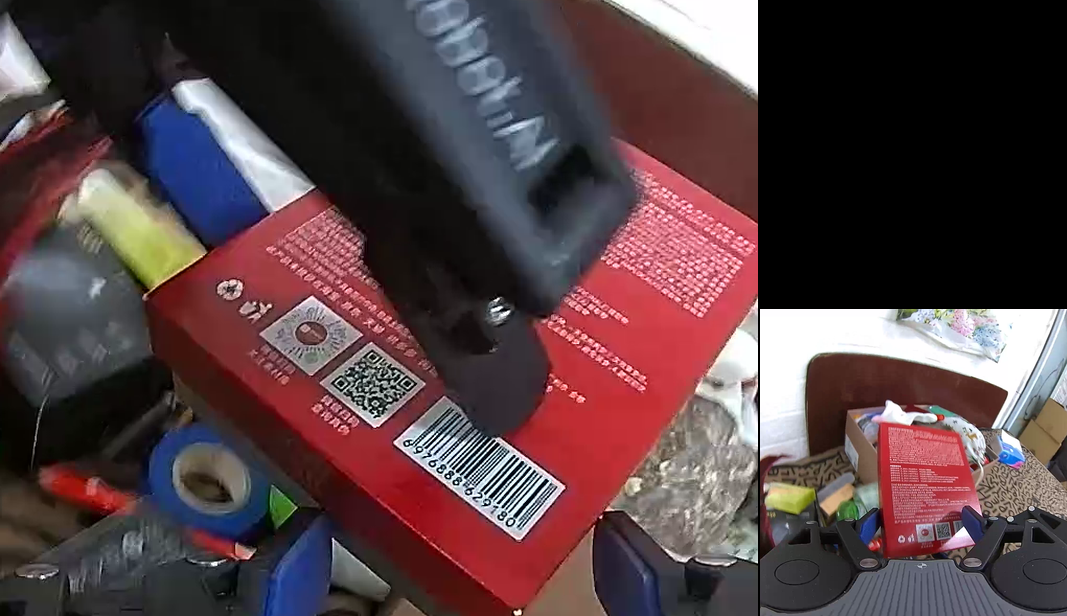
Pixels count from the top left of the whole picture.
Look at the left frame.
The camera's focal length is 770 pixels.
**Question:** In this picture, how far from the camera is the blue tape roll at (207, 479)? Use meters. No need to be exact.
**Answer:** The camera is 0.32 meters from the blue tape roll at (207, 479).

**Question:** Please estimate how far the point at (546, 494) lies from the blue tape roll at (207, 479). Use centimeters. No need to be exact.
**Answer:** Roughly 22 centimeters in a straight line.

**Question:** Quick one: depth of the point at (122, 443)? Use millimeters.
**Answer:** Its depth is about 324 millimeters.

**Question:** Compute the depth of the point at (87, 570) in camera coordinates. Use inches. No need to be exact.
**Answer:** Approximately 9 inches.

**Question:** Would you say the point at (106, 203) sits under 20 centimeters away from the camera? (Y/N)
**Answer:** N

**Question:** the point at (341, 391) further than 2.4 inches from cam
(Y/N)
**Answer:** Y

